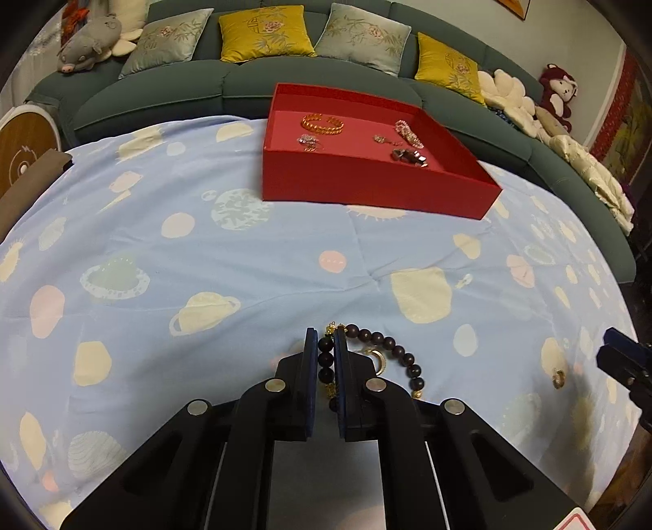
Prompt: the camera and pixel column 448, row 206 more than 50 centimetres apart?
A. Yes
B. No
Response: B

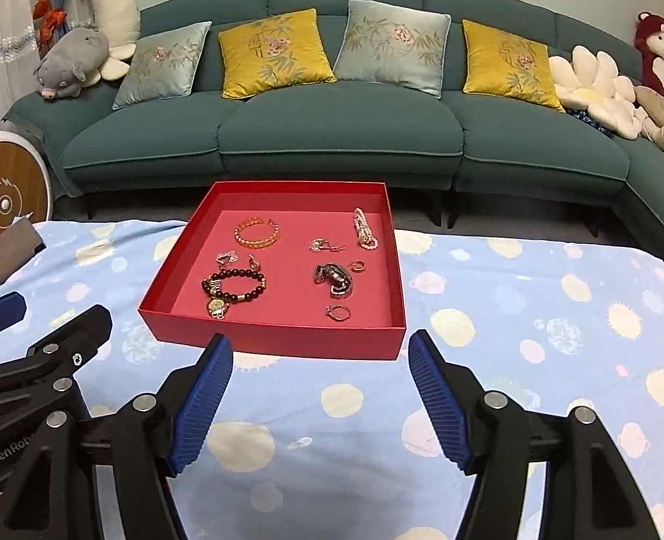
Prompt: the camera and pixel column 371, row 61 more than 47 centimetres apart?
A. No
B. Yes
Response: B

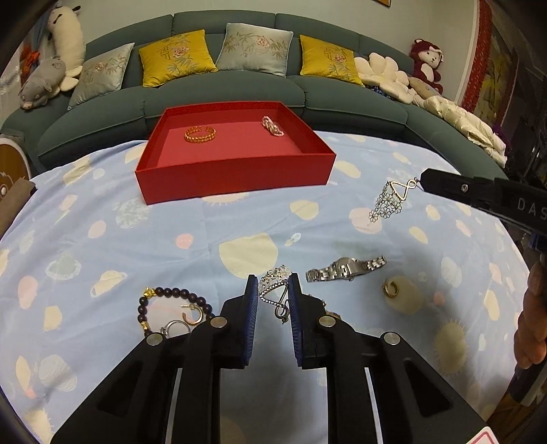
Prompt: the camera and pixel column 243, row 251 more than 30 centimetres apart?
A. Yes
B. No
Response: B

